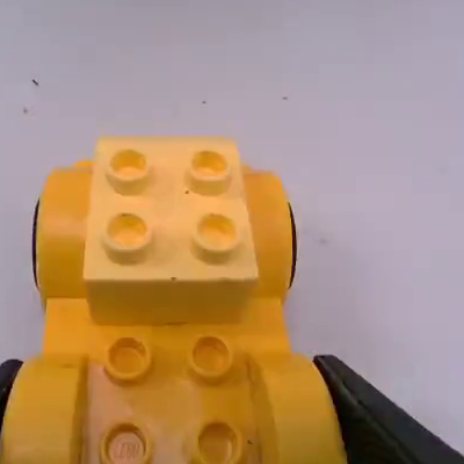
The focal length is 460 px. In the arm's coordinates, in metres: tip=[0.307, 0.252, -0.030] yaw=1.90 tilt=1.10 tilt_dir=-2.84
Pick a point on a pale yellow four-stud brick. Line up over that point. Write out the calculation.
Pale yellow four-stud brick: at (168, 207)
Spot straight below the gripper: (175, 384)
Gap right in the image ≈ -0.003 m
Gap up in the image ≈ 0.026 m
Image right, in the arm's axes = (cos(yaw), sin(yaw)) = (cos(1.90), sin(1.90)) = (-0.323, 0.946)
Image up, in the arm's axes = (-sin(yaw), cos(yaw)) = (-0.946, -0.323)
Move = gap right · image right + gap up · image up = -0.003 · (-0.323, 0.946) + 0.026 · (-0.946, -0.323) = (-0.024, -0.011) m
Target = tip + move = (0.307, 0.252) + (-0.024, -0.011) = (0.283, 0.241) m
Length of the move = √((-0.024)² + (-0.011)²) = 0.026 m
Lined up already (within 0.02 m)? 0.026 ≥ 0.02, so no
